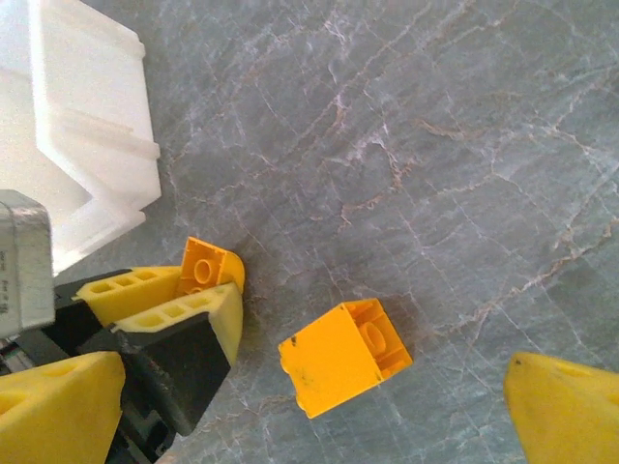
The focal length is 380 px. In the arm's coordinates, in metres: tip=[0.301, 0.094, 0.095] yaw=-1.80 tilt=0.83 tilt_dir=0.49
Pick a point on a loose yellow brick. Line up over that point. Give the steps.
Loose yellow brick: pixel (343, 358)
Going straight down, the gripper lands at: (426, 333)
Offset right in the image: about -0.021 m
Offset up in the image: about -0.007 m
Image right, in the arm's axes = (cos(yaw), sin(yaw)) = (cos(-1.80), sin(-1.80)) = (-0.227, -0.974)
Image up, in the arm's axes = (-sin(yaw), cos(yaw)) = (0.974, -0.227)
Move = offset right * image right + offset up * image up = -0.021 * (-0.227, -0.974) + (-0.007) * (0.974, -0.227) = (-0.002, 0.022) m
New position = tip + move = (0.301, 0.094) + (-0.002, 0.022) = (0.299, 0.116) m
Length of the move = sqrt((-0.002)^2 + 0.022^2) = 0.022 m
Lined up already (within 0.02 m)? 0.022 >= 0.02, so no
